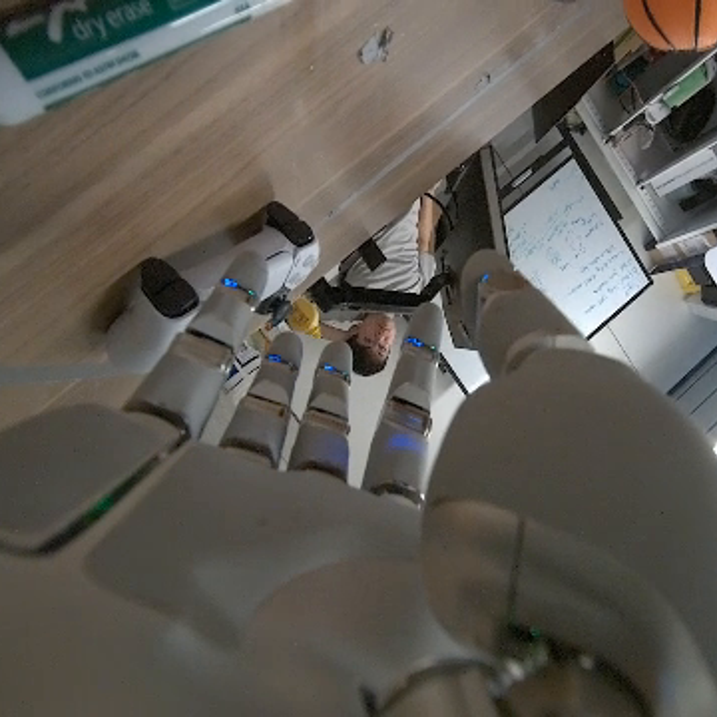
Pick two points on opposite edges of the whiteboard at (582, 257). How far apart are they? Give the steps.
True size ~ 74.4 cm
Edges: (528, 193), (623, 306)
Size in the image = sqrt((623 - 528)**2 + (306 - 193)**2) = 148 px
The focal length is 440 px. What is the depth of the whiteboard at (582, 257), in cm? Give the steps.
Distance from the camera = focal length * true size / size in the image = 440 * 74.4 / 148 = 221.2 cm
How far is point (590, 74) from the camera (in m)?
0.858
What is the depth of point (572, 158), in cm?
229.2
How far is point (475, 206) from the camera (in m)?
0.886
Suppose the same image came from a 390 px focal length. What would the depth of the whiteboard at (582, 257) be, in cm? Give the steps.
Distance from the camera = focal length * true size / size in the image = 390 * 74.4 / 148 = 196.1 cm
